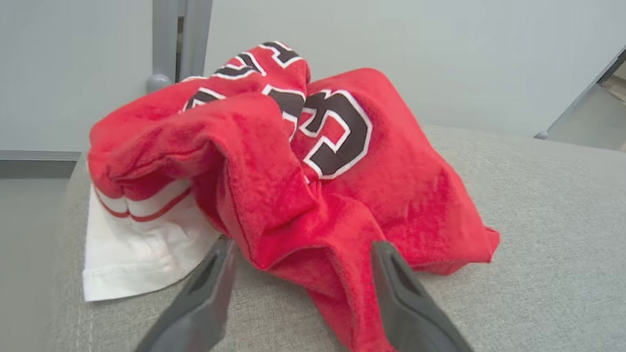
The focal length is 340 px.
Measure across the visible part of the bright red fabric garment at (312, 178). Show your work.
Physical size ≈ 22.3 cm
Edge pixels: (169, 87), (454, 270)
Size in pixels = √((454 - 169)² + (270 - 87)²) = 339 px
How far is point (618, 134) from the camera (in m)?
2.40
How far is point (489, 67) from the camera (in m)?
0.70
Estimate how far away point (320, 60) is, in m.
0.59
